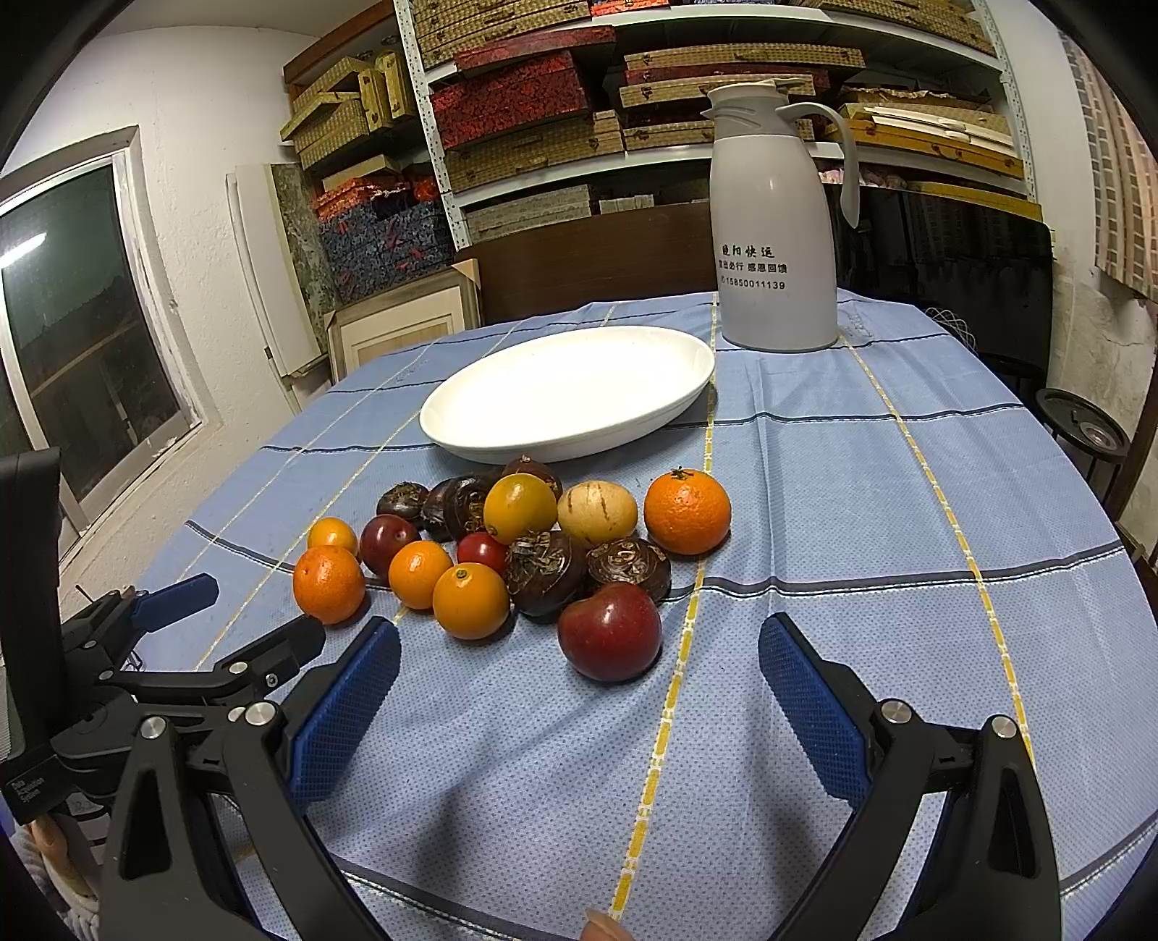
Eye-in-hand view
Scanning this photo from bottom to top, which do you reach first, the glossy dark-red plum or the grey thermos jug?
The glossy dark-red plum
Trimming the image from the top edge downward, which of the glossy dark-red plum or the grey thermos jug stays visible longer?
The glossy dark-red plum
